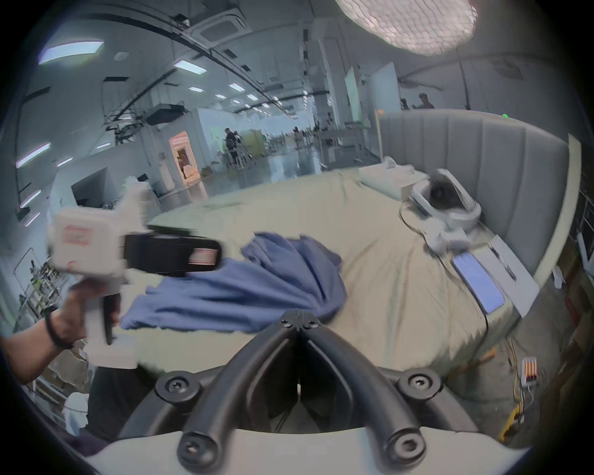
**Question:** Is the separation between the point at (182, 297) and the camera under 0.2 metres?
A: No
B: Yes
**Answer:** A

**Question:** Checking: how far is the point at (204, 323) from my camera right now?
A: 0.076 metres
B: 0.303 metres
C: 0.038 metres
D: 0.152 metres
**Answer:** B

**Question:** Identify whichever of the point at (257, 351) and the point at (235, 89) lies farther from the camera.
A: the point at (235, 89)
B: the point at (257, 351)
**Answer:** A

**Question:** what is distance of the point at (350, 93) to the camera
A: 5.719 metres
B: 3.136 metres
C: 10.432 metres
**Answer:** B

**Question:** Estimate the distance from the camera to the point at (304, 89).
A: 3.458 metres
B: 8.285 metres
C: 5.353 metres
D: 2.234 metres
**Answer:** C

